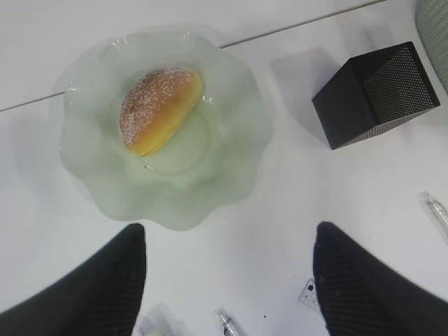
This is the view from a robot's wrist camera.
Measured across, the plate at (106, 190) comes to 22 centimeters.
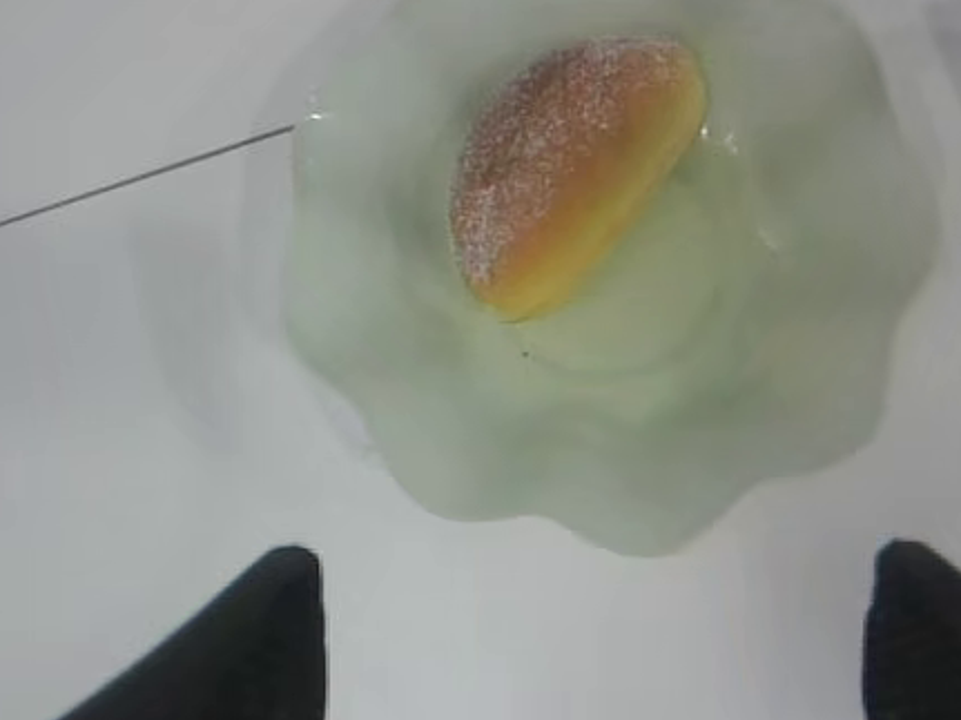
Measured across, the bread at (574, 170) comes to 6 centimeters.
